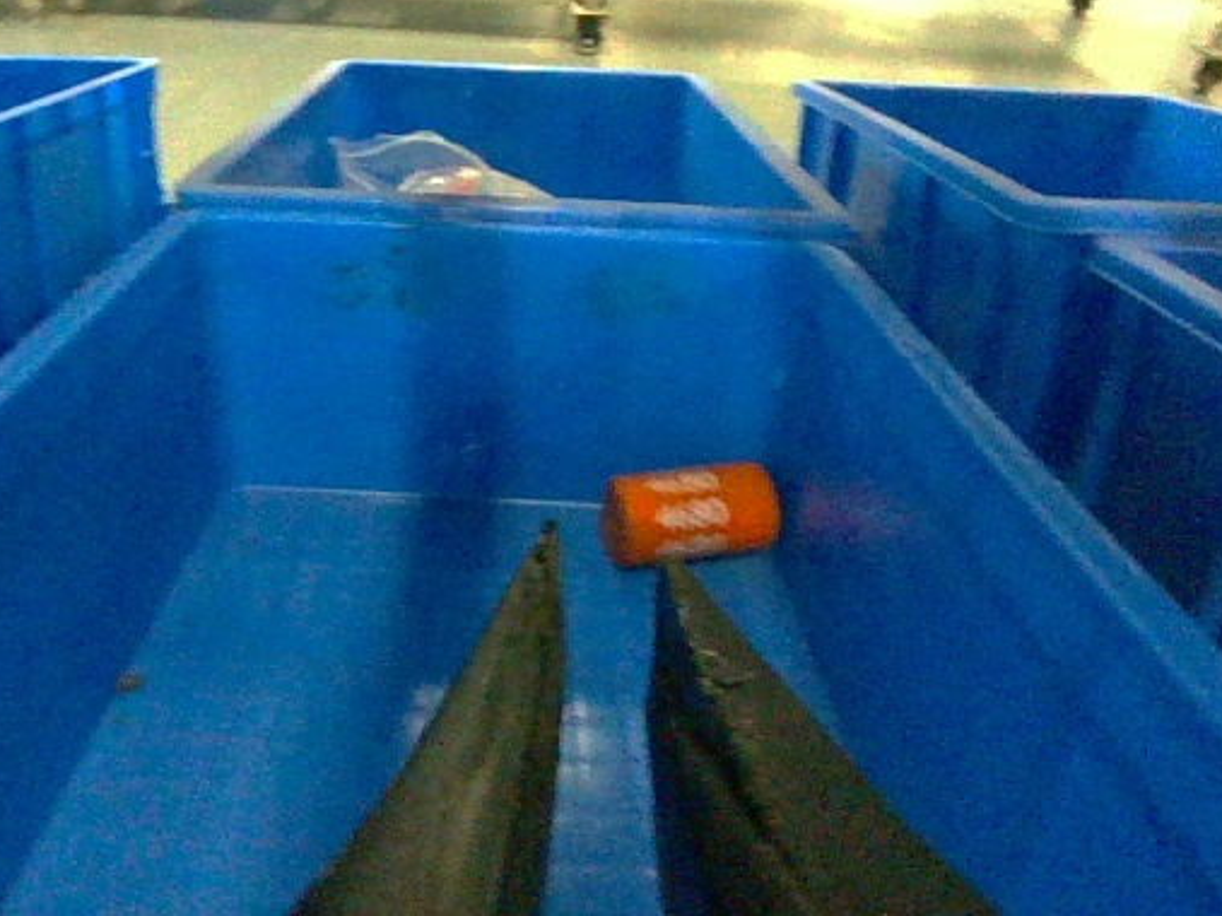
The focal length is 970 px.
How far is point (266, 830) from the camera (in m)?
0.35
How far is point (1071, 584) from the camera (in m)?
0.24
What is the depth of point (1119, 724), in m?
0.21
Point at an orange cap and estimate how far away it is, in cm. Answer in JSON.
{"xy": [692, 514], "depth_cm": 46.6}
